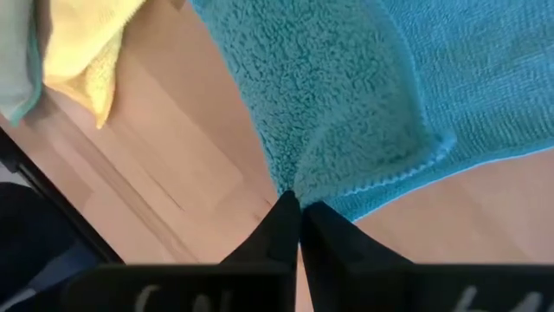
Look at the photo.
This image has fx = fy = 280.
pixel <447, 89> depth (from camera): 12.5 cm
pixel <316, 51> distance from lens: 12.8 cm
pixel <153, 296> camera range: 3.5 cm
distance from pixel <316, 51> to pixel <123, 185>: 20.1 cm
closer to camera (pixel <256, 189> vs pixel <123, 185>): pixel <256, 189>
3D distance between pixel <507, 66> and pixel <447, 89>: 2.3 cm
